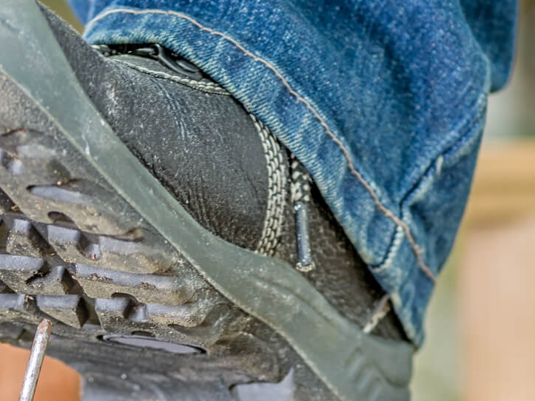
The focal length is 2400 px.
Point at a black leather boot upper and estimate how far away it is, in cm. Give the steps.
Location: (224, 166)
Edges: (44, 9), (402, 332)
Apparent size = √((402 - 44)² + (332 - 9)²) = 482 px
True size ≈ 17.0 cm
Distance from the camera = focal length × true size / apparent size = 2400 × 17.0 / 482 = 84.6 cm
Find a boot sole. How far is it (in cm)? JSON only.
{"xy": [72, 239], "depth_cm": 79.0}
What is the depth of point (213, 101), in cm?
84.7
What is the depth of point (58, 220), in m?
0.789
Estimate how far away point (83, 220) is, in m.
0.785
